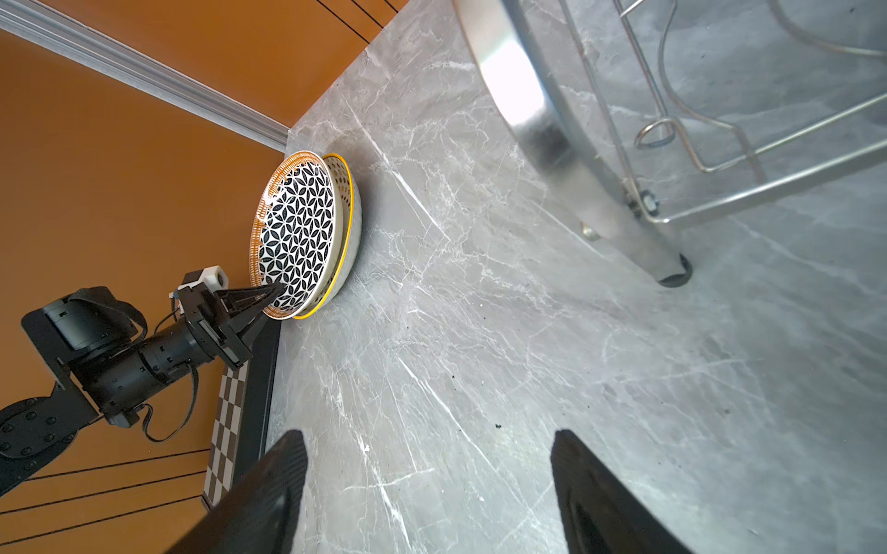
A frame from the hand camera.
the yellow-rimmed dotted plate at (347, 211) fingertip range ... 29.1 centimetres.
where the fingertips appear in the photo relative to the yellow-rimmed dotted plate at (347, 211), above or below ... Below.
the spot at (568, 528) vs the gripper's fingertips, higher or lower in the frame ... Lower.
